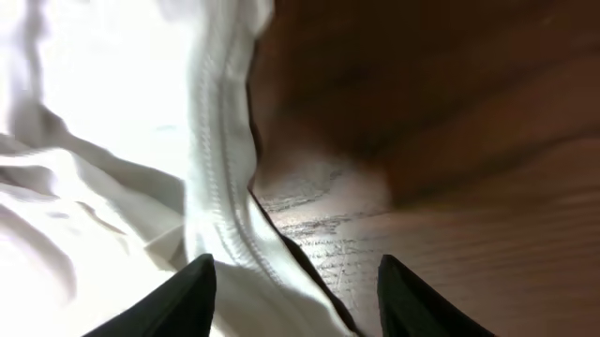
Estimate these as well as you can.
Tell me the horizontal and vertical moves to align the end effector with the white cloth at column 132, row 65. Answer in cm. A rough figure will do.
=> 6 centimeters left, 6 centimeters up.
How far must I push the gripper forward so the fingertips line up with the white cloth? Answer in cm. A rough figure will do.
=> 4 centimeters.
